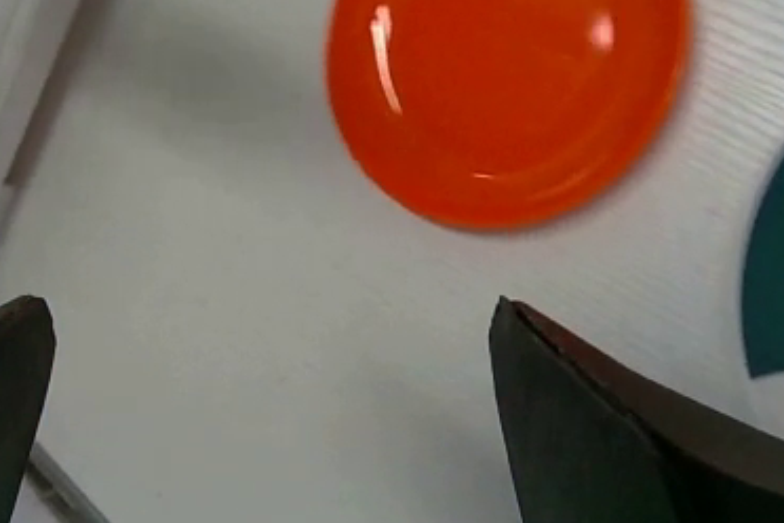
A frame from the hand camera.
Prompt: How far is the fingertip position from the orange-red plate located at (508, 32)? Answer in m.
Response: 0.228 meters

